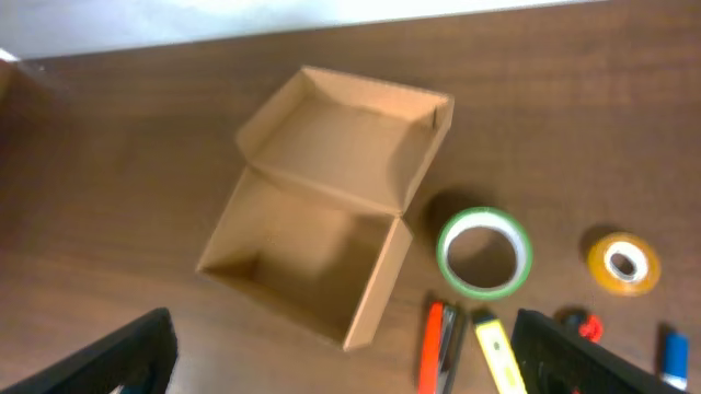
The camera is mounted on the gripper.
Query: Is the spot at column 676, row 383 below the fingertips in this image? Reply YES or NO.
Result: YES.
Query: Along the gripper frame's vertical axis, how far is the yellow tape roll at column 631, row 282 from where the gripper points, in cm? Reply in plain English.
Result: The up/down move of the end effector in its own frame that lines it up with the yellow tape roll at column 631, row 282 is 14.4 centimetres down.
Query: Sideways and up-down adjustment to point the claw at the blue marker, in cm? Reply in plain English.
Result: Getting the TCP in line with the blue marker takes 29.6 centimetres to the right and 18.1 centimetres down.
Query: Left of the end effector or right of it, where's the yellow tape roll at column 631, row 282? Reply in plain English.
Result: Horizontally, the yellow tape roll at column 631, row 282 is offset from the gripper to the right.
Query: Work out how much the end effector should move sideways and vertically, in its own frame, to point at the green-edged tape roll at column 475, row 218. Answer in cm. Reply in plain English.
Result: In the tool frame, pointing the fingers straight at the green-edged tape roll at column 475, row 218 calls for a shift of 13.4 centimetres to the right and 10.6 centimetres down.
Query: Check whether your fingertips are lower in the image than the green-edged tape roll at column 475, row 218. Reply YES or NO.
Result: YES.
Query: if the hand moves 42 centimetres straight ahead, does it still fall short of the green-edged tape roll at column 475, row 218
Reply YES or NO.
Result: NO
